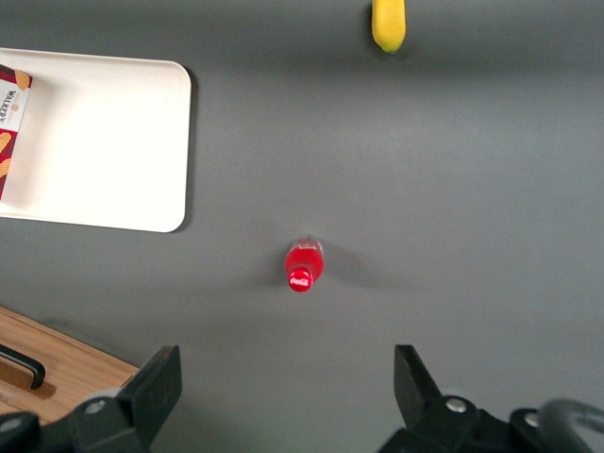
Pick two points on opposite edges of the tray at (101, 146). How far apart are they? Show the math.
Physical span ≈ 27.1 cm
Edges: (85, 224), (98, 55)
Apparent span = √((98 - 85)² + (224 - 55)²) = 169 px
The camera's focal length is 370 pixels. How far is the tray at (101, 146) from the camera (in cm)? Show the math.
Depth = focal length · physical span / apparent span = 370 · 27.1 / 169 = 59.3 cm
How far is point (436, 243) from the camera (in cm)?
58.1
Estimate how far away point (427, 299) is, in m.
0.59
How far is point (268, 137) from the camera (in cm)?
57.2
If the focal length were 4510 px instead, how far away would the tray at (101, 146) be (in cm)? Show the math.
Depth = focal length · physical span / apparent span = 4510 · 27.1 / 169 = 723.2 cm
